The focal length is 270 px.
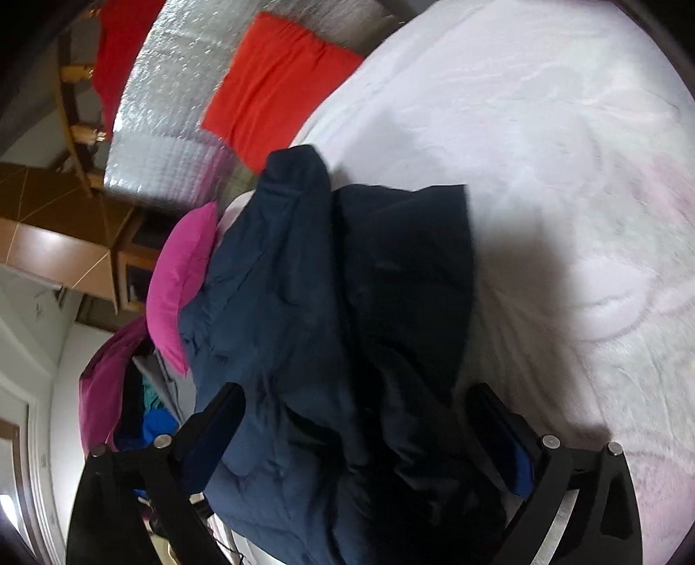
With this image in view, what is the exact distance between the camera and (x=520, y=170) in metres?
0.099

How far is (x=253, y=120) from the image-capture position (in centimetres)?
50.0

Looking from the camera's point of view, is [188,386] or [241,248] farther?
[188,386]

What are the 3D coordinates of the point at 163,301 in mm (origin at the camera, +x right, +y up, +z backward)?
(-413, 11, -478)

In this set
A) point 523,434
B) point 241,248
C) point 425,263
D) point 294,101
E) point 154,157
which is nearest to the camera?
point 523,434

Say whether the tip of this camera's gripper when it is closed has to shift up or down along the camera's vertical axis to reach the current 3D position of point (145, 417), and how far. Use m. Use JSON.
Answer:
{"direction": "down", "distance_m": 0.342}

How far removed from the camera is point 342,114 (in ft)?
0.952

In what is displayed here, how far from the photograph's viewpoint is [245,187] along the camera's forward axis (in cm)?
86.0

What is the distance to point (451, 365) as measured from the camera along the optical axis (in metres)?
0.105

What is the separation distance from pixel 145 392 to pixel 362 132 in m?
0.997

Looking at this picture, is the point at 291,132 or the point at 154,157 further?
the point at 154,157

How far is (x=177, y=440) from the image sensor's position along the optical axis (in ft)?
0.213

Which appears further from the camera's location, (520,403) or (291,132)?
(291,132)

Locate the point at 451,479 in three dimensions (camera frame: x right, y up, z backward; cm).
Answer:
(3.7, -6.4, -7.9)

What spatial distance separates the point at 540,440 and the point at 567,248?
74 mm

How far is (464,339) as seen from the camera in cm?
10.6

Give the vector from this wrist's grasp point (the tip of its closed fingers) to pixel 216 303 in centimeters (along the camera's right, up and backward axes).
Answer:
(-13.1, 4.0, -10.5)

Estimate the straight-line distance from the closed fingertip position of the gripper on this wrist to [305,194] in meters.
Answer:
0.120

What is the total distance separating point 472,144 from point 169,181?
100.2 cm

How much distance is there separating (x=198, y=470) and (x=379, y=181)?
0.204 metres

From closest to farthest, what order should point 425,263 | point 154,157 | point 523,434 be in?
1. point 523,434
2. point 425,263
3. point 154,157

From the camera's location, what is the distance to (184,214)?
0.858 metres

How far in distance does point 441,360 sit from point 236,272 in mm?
183

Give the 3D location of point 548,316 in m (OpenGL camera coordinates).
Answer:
(0.077, -0.004, -0.084)

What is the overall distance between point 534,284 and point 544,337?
0.022m

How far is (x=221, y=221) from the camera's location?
1.798ft

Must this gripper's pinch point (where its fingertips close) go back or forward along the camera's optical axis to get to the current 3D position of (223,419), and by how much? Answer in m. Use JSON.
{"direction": "back", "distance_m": 0.041}
